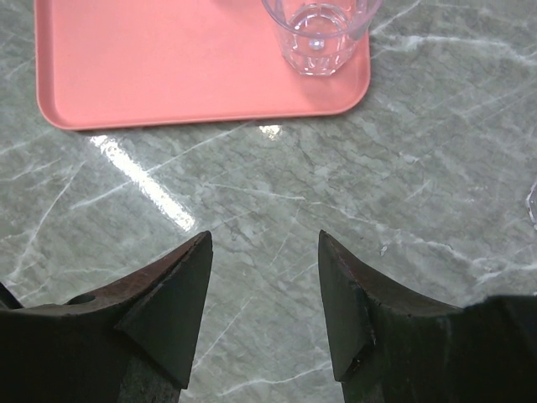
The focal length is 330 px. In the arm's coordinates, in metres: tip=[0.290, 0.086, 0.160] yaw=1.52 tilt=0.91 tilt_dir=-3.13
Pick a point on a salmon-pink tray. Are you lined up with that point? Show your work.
Salmon-pink tray: at (122, 63)
Going straight down, the gripper lands at: (284, 225)
Gap right in the picture ≈ -0.154 m
Gap up in the picture ≈ 0.153 m
Picture right, in the arm's axes = (cos(yaw), sin(yaw)) = (cos(1.52), sin(1.52)) = (0.051, 0.999)
Picture up, in the arm's axes = (-sin(yaw), cos(yaw)) = (-0.999, 0.051)
Move = gap right * picture right + gap up * picture up = -0.154 * (0.051, 0.999) + 0.153 * (-0.999, 0.051) = (-0.161, -0.146) m
Goal = tip + move = (0.290, 0.086) + (-0.161, -0.146) = (0.129, -0.060) m
Distance to move = sqrt((-0.161)^2 + (-0.146)^2) = 0.217 m
Lined up (within 0.02 m)? 0.217 >= 0.02, so no
